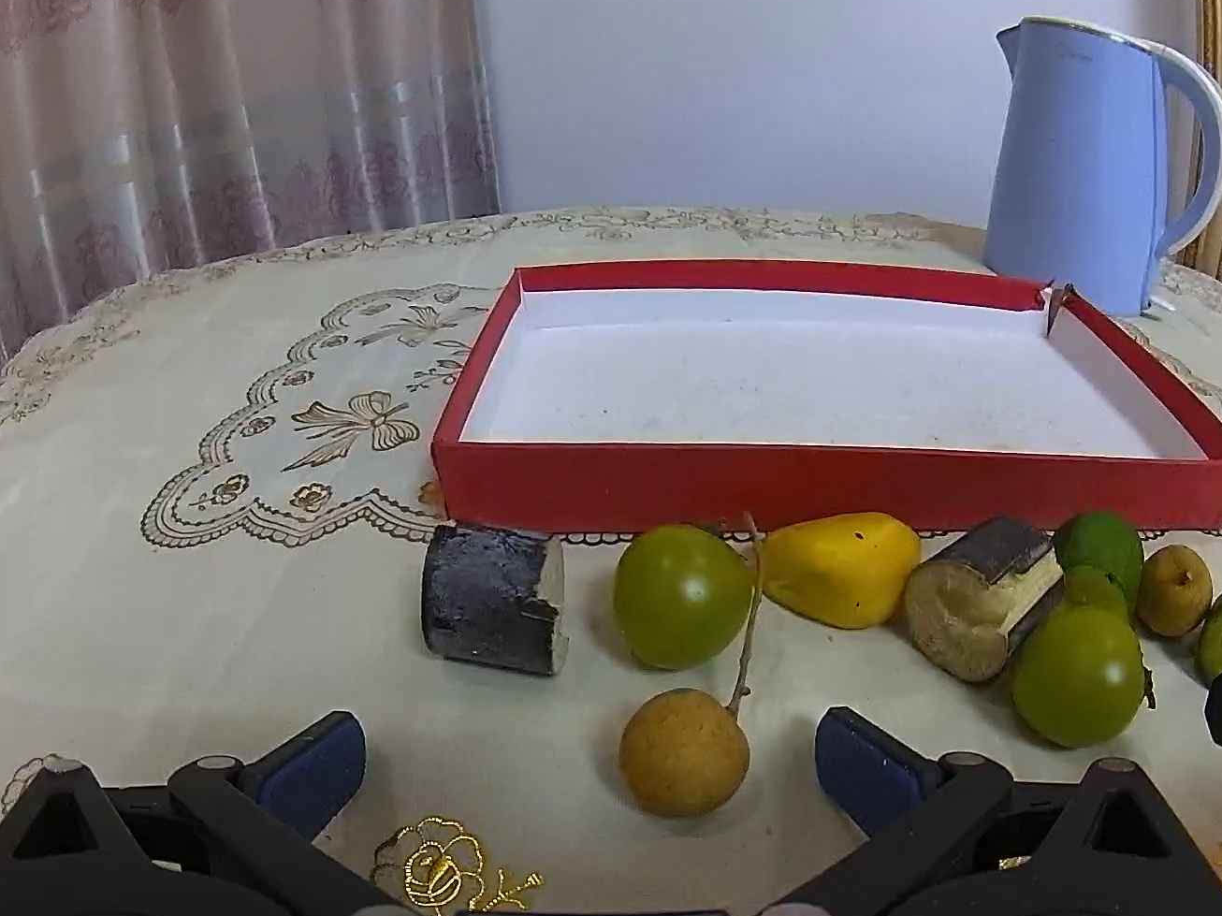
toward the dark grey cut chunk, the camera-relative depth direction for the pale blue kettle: closer
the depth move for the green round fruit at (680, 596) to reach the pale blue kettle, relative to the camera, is farther
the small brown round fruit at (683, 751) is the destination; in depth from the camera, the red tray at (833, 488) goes closer
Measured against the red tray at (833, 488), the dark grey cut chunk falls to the left in the image.
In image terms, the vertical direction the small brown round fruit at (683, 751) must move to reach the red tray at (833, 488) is up.
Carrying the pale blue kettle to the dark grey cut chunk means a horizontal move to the left in the frame.
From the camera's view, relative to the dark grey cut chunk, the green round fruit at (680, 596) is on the right.
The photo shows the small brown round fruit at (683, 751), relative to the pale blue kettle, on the left.
